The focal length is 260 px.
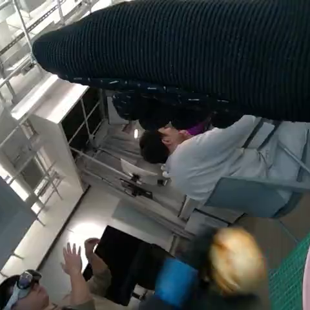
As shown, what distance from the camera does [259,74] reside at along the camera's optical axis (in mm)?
68

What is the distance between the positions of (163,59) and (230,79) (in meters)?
0.020

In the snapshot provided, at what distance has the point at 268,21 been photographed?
0.064 metres

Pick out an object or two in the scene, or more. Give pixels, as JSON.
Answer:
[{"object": "lifted bread", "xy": [237, 260]}]

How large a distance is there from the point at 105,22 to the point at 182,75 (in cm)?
3.0

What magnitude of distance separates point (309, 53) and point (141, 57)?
1.75 inches

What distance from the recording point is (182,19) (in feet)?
0.238

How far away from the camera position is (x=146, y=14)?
76 millimetres

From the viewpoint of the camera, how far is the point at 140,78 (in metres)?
0.081

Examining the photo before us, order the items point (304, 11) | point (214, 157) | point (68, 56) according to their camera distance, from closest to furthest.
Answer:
point (304, 11)
point (68, 56)
point (214, 157)

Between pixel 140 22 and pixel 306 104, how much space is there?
0.169ft

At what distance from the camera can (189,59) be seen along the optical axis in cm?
7.3

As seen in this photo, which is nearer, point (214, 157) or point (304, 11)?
point (304, 11)

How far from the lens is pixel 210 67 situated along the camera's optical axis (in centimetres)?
7.3

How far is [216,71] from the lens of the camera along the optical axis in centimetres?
7.3

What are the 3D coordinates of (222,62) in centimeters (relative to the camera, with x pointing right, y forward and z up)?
(1.8, 7.1, 2.5)

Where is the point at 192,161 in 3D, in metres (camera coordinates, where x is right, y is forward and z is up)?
(0.150, 1.052, -0.025)

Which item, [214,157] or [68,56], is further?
[214,157]
